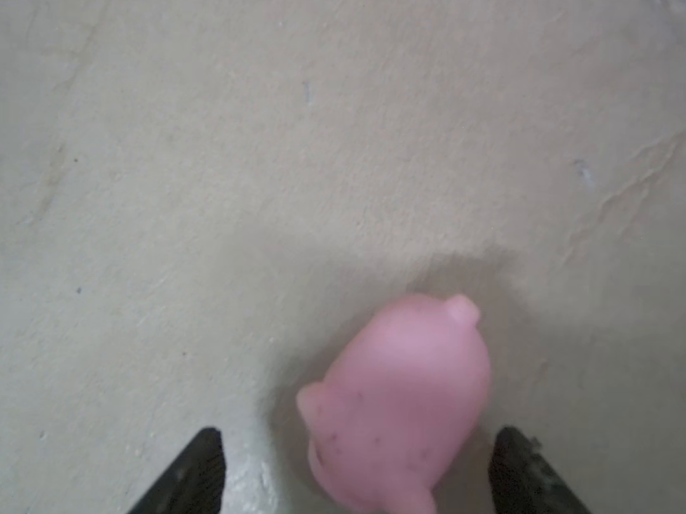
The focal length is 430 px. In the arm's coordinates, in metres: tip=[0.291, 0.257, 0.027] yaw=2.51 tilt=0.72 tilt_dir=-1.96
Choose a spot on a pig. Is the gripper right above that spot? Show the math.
Pig: pixel (392, 408)
Where the gripper would land: (354, 458)
Error right in the image ~ 0.010 m
Error up in the image ~ 0.012 m
Image right, in the arm's axes = (cos(yaw), sin(yaw)) = (cos(2.51), sin(2.51)) = (-0.807, 0.590)
Image up, in the arm's axes = (-sin(yaw), cos(yaw)) = (-0.590, -0.807)
Move = error right * image right + error up * image up = 0.010 * (-0.807, 0.590) + 0.012 * (-0.590, -0.807) = (-0.015, -0.004) m
Goal = tip + move = (0.291, 0.257) + (-0.015, -0.004) = (0.276, 0.253) m
Length of the move = sqrt((-0.015)**2 + (-0.004)**2) = 0.016 m
Lined up (within 0.02 m)? 0.016 < 0.02, so yes
